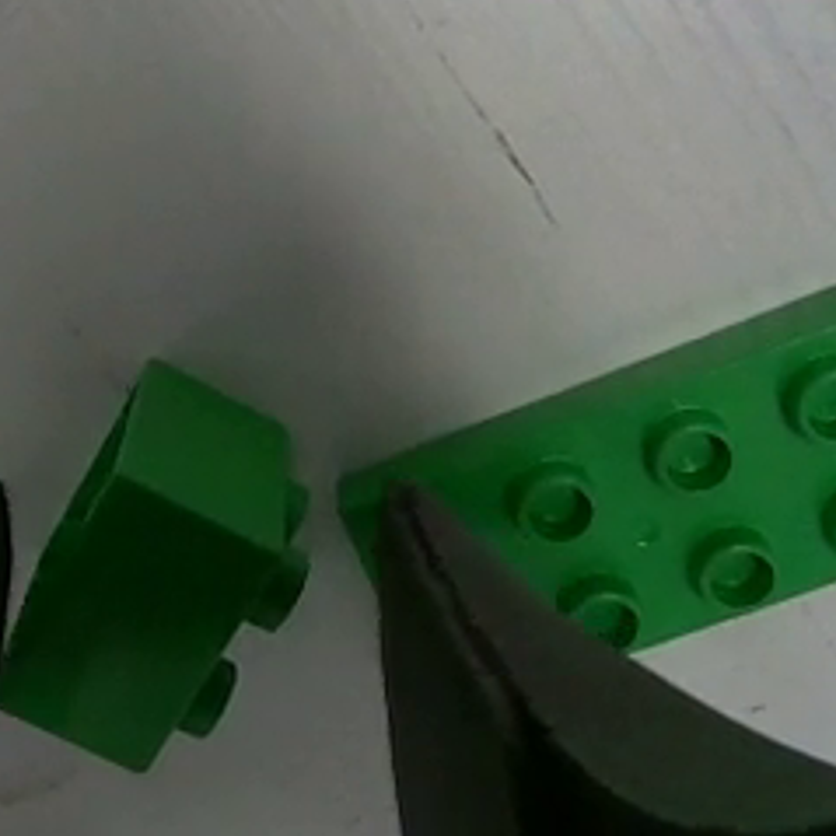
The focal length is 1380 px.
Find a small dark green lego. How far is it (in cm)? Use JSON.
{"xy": [159, 578], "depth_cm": 13.9}
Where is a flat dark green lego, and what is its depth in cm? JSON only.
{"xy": [708, 487], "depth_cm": 15.3}
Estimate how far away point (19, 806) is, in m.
0.187
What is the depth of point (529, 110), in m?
0.150
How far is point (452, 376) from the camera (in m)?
0.162
